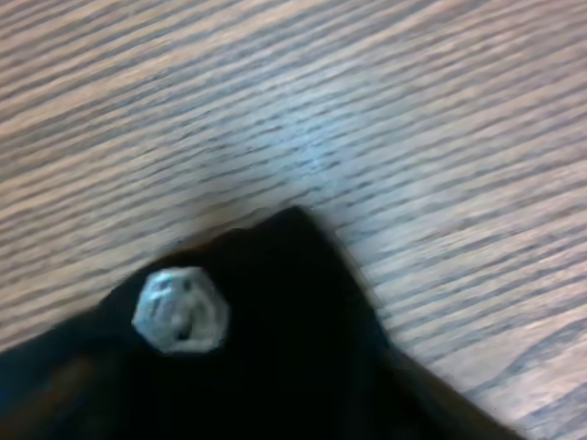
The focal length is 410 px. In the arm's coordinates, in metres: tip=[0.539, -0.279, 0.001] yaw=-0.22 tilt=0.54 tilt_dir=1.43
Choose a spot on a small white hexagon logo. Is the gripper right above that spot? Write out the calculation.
Small white hexagon logo: at (179, 310)
Where the gripper would land: (250, 355)
Gap right in the picture ~ -0.018 m
Gap up in the picture ~ 0.010 m
Picture right, in the arm's axes = (cos(yaw), sin(yaw)) = (cos(-0.22), sin(-0.22)) = (0.976, -0.218)
Picture up, in the arm's axes = (-sin(yaw), cos(yaw)) = (0.218, 0.976)
Move = gap right * picture right + gap up * picture up = -0.018 * (0.976, -0.218) + 0.010 * (0.218, 0.976) = (-0.015, 0.014) m
New position = tip + move = (0.539, -0.279) + (-0.015, 0.014) = (0.524, -0.265) m
Distance to move = sqrt((-0.015)**2 + 0.014**2) = 0.021 m
Lined up (within 0.02 m)? 0.021 >= 0.02, so no
